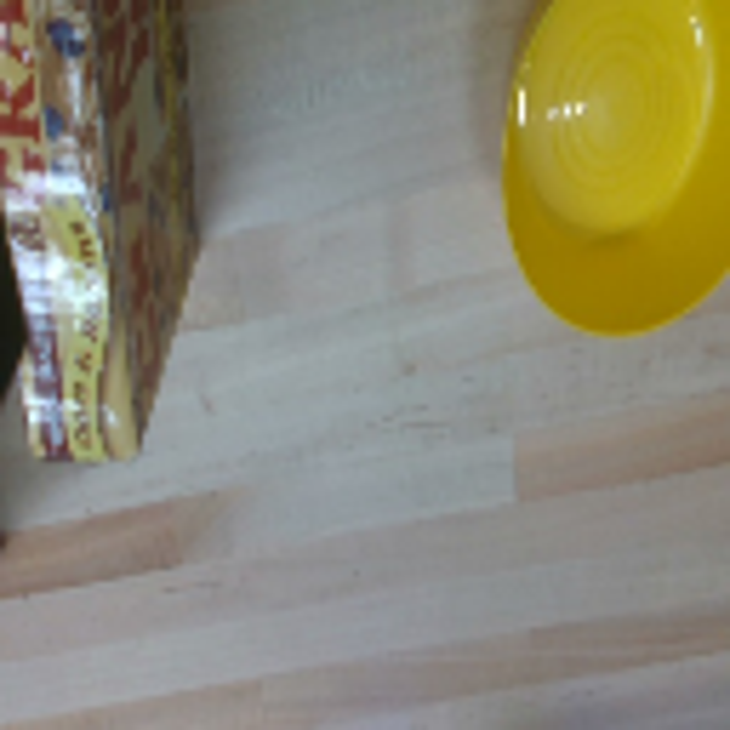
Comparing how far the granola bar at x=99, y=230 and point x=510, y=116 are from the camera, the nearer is the granola bar at x=99, y=230.
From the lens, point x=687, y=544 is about 43.6 cm away.
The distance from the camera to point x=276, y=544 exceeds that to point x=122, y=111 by 19.7 cm.
